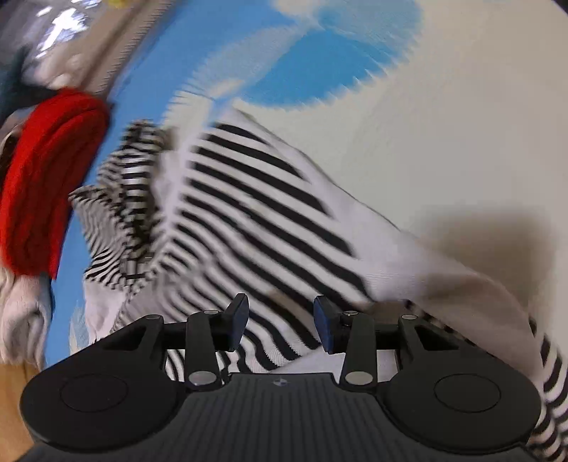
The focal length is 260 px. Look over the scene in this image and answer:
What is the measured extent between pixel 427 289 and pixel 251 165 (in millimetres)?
174

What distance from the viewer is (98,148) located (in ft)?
1.851

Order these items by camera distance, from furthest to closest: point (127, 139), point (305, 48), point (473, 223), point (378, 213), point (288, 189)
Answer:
1. point (127, 139)
2. point (305, 48)
3. point (288, 189)
4. point (378, 213)
5. point (473, 223)

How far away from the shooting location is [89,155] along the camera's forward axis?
554 mm

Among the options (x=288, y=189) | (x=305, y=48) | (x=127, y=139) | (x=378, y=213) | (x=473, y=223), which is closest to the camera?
(x=473, y=223)

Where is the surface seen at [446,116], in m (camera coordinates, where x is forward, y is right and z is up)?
(0.162, 0.128, 0.096)

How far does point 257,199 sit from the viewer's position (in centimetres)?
22.2

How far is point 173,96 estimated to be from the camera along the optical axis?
0.384 meters

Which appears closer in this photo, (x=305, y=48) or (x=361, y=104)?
(x=361, y=104)

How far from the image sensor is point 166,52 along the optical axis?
479 millimetres

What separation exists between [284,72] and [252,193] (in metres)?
0.155

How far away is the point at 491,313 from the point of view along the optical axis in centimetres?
12.1

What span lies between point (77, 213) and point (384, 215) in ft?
1.653

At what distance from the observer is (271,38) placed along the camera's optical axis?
0.935 ft

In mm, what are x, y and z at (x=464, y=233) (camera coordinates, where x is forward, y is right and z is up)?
(147, 121, 4)

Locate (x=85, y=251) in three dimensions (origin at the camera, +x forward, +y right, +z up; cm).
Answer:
(47.5, -44.6, -2.8)

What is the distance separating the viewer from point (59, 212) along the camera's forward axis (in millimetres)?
567

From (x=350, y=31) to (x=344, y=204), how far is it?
20.9 cm

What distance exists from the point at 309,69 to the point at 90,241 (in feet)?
1.495

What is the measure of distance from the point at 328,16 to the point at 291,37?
0.057m

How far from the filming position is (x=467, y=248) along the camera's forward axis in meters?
0.144

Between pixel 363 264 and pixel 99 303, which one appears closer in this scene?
pixel 363 264

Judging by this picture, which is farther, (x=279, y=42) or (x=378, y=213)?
(x=279, y=42)
